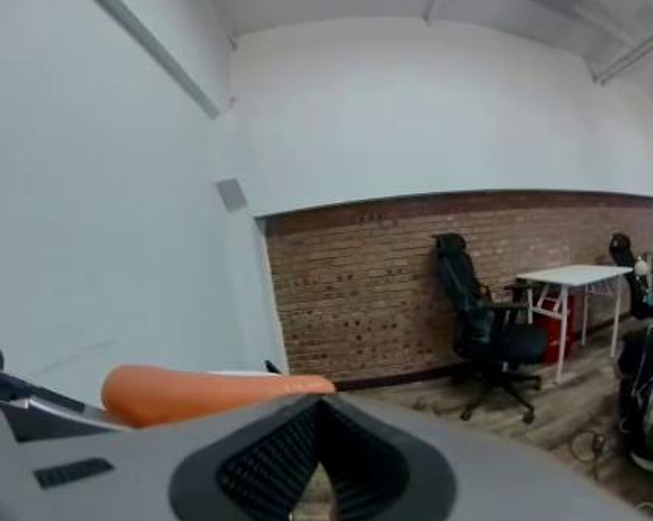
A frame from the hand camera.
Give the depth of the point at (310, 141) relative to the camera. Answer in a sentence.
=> From the lens, the point at (310, 141) is about 1.59 m away.
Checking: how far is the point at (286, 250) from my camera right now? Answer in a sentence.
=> The camera's distance to the point at (286, 250) comes out to 1.77 m.
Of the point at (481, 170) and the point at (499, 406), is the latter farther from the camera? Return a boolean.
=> False
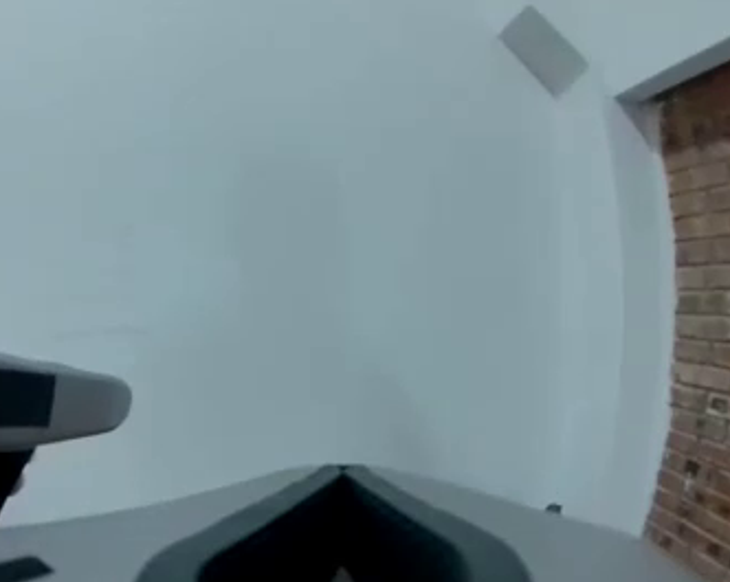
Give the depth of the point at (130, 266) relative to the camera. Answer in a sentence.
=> From the lens, the point at (130, 266) is about 0.58 m away.
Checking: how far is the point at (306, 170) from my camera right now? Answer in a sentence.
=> The camera's distance to the point at (306, 170) comes out to 0.66 m.
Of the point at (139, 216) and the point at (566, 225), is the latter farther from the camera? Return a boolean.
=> True
